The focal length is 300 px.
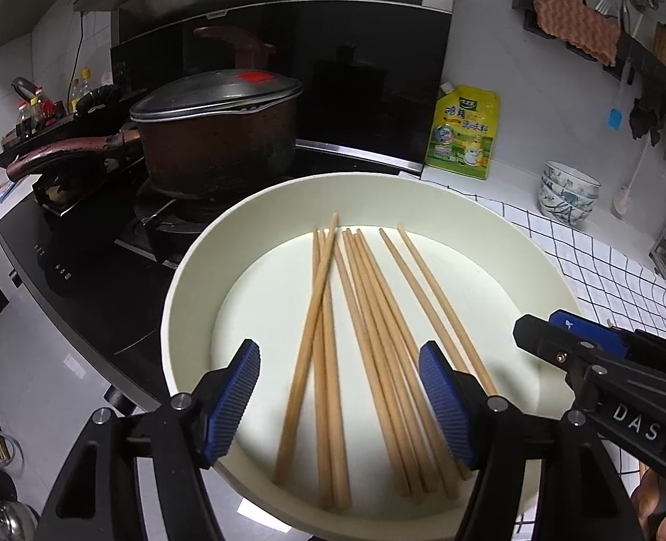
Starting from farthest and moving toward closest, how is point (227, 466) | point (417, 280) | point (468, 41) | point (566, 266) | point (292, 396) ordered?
point (468, 41), point (566, 266), point (417, 280), point (292, 396), point (227, 466)

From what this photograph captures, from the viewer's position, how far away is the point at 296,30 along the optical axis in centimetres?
38.5

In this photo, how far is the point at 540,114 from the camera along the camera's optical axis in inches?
15.48

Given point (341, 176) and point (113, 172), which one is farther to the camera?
point (113, 172)

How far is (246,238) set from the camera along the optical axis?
0.23m

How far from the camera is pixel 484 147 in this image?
46.4 cm

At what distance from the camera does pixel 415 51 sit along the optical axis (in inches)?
14.08

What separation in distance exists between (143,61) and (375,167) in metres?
0.66

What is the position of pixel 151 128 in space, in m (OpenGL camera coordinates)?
(-0.167, 0.129, -0.208)

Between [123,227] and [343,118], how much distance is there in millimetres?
406

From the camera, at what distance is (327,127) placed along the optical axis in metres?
0.50

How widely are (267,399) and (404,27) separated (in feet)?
1.69

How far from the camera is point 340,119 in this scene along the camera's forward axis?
18.98 inches

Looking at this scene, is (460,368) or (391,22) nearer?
(460,368)

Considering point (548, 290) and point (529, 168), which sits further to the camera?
point (529, 168)

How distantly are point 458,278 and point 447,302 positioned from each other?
40 mm

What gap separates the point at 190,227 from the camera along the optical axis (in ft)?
0.86

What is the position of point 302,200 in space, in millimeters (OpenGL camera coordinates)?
(-28, 64, -262)

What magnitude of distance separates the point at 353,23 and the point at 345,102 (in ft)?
0.49

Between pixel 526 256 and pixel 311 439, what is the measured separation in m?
0.23

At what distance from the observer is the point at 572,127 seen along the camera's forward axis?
375 millimetres

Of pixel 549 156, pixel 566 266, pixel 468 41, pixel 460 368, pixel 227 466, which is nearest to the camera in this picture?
pixel 227 466

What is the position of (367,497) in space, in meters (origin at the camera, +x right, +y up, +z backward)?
(0.018, -0.126, -0.126)
